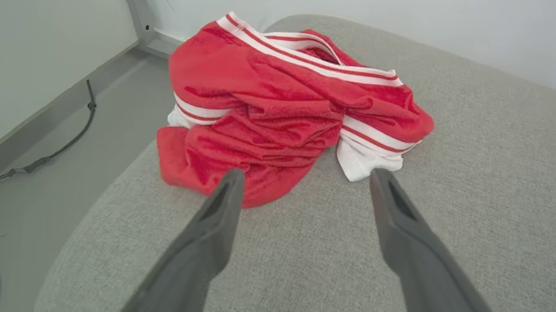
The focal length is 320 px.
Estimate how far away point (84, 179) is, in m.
0.61
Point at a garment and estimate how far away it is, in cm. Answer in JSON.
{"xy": [278, 114], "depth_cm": 23.1}
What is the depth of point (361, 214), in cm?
24.7
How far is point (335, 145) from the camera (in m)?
0.28
